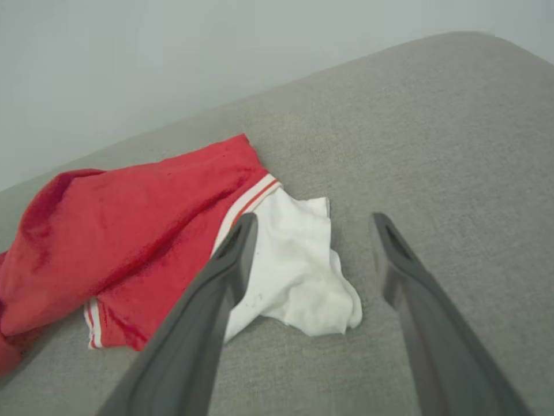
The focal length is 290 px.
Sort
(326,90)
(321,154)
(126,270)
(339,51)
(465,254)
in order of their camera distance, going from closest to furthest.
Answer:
(465,254), (126,270), (321,154), (326,90), (339,51)

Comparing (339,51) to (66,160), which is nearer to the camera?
(339,51)

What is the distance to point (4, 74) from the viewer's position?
23.71 inches

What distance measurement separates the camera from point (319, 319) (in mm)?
173

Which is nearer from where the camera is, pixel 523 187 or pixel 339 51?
pixel 523 187

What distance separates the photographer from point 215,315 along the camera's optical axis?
7.2cm

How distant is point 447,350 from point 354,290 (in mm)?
123

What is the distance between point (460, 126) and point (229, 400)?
0.935ft

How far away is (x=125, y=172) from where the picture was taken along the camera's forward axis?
280mm

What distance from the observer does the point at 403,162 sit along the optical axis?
0.775ft

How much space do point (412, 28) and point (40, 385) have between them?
757 millimetres

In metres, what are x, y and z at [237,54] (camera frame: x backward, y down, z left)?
(-0.579, -0.315, 0.081)

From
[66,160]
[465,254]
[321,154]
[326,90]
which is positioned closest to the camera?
[465,254]

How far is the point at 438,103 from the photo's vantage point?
10.62 inches

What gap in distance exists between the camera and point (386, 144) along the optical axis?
0.256 meters

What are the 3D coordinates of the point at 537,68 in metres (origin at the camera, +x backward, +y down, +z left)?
(-0.263, -0.152, -0.281)

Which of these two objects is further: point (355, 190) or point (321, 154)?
point (321, 154)

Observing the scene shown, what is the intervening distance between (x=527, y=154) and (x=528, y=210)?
0.057 metres

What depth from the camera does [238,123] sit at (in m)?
0.378

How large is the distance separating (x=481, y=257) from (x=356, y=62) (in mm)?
345

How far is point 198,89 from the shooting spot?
2.073 feet

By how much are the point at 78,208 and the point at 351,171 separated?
0.245 metres

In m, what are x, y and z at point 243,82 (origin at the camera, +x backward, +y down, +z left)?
(-0.622, -0.275, 0.072)
